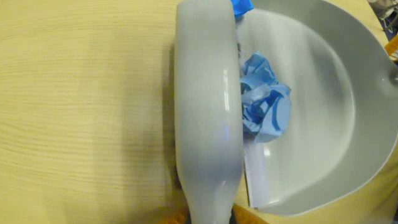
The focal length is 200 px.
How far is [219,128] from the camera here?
9.6 cm

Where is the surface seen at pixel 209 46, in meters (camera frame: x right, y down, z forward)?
(0.005, -0.039, 0.101)

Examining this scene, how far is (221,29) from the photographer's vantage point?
0.105 meters

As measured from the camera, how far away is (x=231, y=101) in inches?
3.92

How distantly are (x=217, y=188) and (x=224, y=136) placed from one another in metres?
0.031

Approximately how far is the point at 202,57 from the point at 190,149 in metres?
0.054

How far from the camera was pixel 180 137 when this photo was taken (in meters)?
0.102

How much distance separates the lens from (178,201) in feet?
0.488

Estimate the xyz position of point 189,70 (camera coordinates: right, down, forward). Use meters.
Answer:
(-0.005, -0.024, 0.102)

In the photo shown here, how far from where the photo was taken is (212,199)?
0.306 feet

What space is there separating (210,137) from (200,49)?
5.2cm

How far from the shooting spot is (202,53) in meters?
0.101

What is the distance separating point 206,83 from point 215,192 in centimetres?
6.3

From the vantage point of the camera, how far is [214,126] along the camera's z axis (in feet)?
0.315

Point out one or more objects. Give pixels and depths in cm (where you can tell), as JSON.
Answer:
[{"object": "small broom", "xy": [208, 96], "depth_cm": 9.8}, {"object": "worktop", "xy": [57, 96]}]
